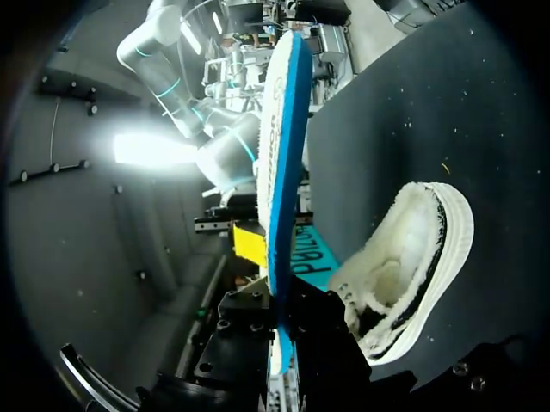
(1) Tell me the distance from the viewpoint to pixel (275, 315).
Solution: Seen from the camera, pixel (275, 315) lies at a depth of 3.2 in.
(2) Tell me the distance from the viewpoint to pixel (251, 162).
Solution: Pixel (251, 162) has a depth from the camera of 14.0 in.
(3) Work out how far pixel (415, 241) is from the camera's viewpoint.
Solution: The image puts pixel (415, 241) at a depth of 5.6 in.
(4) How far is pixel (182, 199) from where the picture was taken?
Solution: From where the picture was taken, pixel (182, 199) is about 143.9 in away.
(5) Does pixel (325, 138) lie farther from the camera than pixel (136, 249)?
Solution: nope
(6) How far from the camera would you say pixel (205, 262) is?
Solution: From the viewpoint of this photo, pixel (205, 262) is 159.3 in away.
